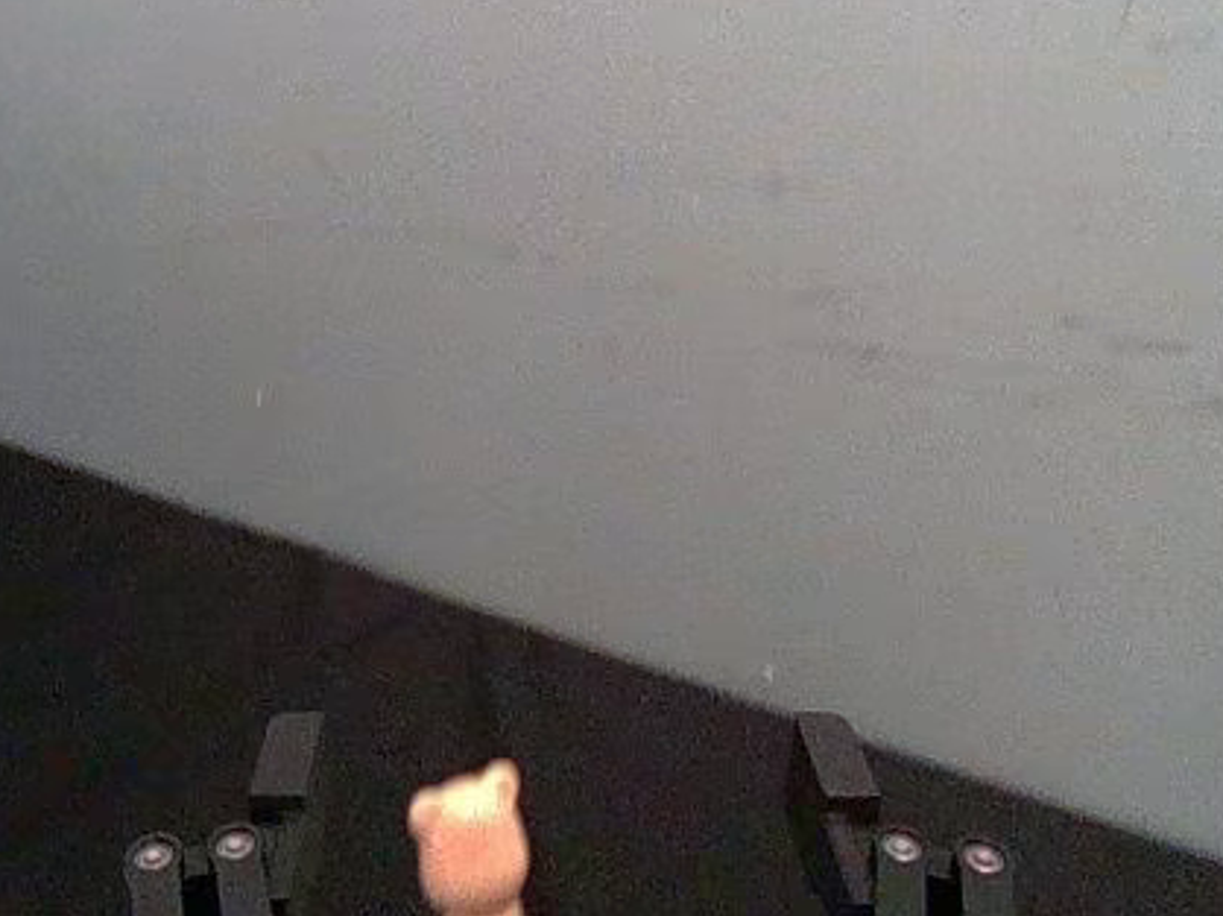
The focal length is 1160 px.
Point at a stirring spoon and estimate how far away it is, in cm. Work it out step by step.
Pixel: (469, 864)
Edge pixels: (421, 884), (528, 869)
Size in pixels = √((528 - 421)² + (884 - 869)²) = 108 px
True size ≈ 1.8 cm
Distance = focal length · true size / size in pixels = 1160 · 1.8 / 108 = 19.3 cm
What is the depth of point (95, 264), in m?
0.656
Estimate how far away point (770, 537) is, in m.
0.477
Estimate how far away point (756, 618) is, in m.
0.490
